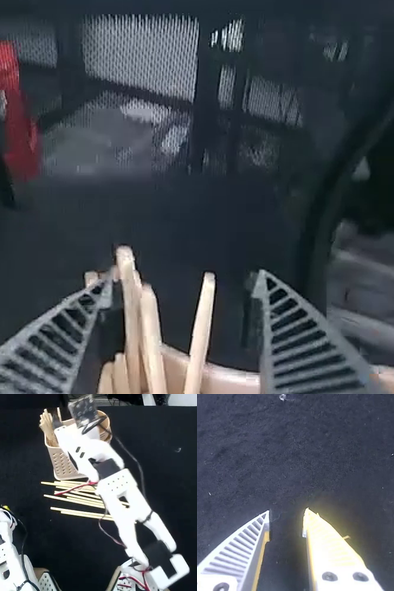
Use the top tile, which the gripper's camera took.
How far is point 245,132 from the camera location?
490 millimetres

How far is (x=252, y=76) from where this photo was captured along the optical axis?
43.8 cm

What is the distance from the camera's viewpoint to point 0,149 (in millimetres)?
486

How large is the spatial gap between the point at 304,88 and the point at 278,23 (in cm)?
8.4

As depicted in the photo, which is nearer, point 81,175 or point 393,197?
point 81,175

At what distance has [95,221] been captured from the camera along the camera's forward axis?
555 mm

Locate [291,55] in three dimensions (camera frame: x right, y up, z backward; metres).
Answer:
(0.074, 0.110, -0.426)

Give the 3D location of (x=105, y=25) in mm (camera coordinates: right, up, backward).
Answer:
(-65, 122, -380)

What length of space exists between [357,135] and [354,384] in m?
0.460

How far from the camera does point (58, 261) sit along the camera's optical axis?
415 millimetres

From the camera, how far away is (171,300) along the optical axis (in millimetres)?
392

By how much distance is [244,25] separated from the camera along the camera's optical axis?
38.6 centimetres

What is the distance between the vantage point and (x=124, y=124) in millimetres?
470

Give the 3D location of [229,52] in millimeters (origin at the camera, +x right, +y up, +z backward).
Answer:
(24, 110, -411)

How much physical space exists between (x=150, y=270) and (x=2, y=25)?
21.3 cm

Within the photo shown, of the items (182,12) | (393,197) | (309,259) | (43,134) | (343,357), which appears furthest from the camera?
(393,197)

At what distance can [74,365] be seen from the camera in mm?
95

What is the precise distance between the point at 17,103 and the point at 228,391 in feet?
1.101

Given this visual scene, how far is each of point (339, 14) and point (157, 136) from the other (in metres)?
0.180

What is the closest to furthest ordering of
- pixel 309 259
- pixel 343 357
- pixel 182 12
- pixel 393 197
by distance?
pixel 343 357 < pixel 182 12 < pixel 309 259 < pixel 393 197

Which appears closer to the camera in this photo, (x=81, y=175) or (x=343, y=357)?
(x=343, y=357)

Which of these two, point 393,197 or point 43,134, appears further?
point 393,197

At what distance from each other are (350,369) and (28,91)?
0.404 m
